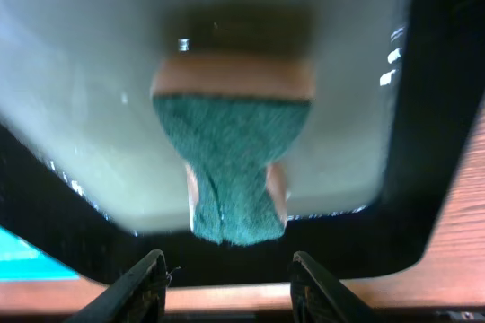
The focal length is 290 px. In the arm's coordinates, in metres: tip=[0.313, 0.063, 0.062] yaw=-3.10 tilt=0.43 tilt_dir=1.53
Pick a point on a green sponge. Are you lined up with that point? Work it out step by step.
Green sponge: at (233, 135)
Going straight down, the gripper lands at: (230, 184)
Gap right in the image ≈ 0.001 m
Gap up in the image ≈ 0.027 m
Image right, in the arm's axes = (cos(yaw), sin(yaw)) = (cos(-3.10), sin(-3.10)) = (-0.999, -0.042)
Image up, in the arm's axes = (-sin(yaw), cos(yaw)) = (0.042, -0.999)
Move = gap right × image right + gap up × image up = 0.001 × (-0.999, -0.042) + 0.027 × (0.042, -0.999) = (0.000, -0.027) m
New position = tip + move = (0.313, 0.063) + (0.000, -0.027) = (0.313, 0.036) m
Distance to move = √(0.000² + (-0.027)²) = 0.027 m
Lined up (within 0.02 m)? 0.027 ≥ 0.02, so no
